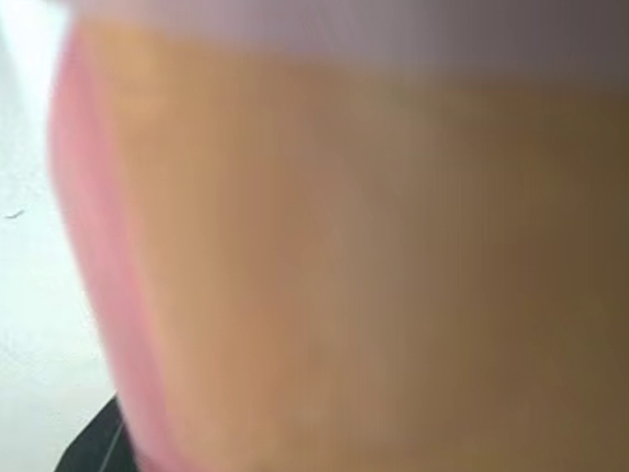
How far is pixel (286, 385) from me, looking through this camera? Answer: 5.3 cm
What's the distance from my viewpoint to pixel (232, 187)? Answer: 5.3 cm
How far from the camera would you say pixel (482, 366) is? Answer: 4.7 cm
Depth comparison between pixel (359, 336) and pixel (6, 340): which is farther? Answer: pixel (6, 340)
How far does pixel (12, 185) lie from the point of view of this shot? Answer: 13.8 cm
